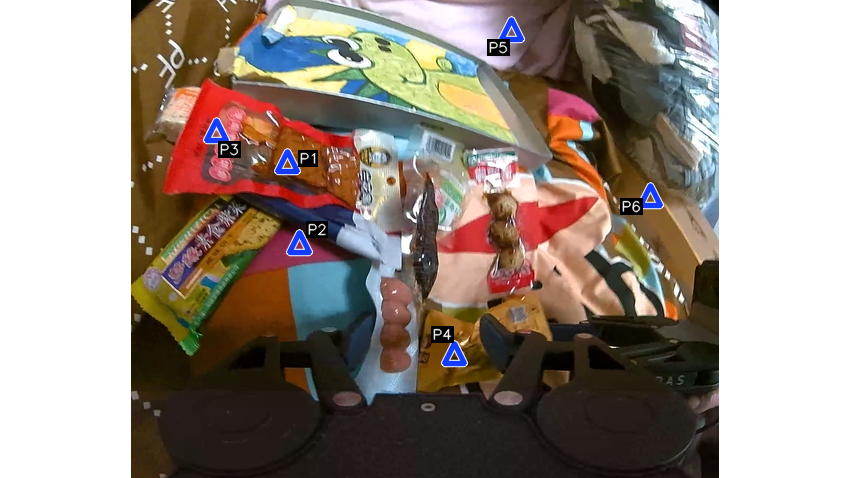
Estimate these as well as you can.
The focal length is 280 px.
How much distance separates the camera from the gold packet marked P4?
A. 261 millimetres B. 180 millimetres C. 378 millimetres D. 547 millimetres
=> B.
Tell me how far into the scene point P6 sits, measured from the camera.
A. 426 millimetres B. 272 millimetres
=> A.
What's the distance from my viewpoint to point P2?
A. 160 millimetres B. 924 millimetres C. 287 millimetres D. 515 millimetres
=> A.
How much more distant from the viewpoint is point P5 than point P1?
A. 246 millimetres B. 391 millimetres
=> A.
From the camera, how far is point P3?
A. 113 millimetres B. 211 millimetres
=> A.
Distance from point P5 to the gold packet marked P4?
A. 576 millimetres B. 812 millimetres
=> A.
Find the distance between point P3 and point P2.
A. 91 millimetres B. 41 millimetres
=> A.
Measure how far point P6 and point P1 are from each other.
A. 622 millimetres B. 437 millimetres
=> A.
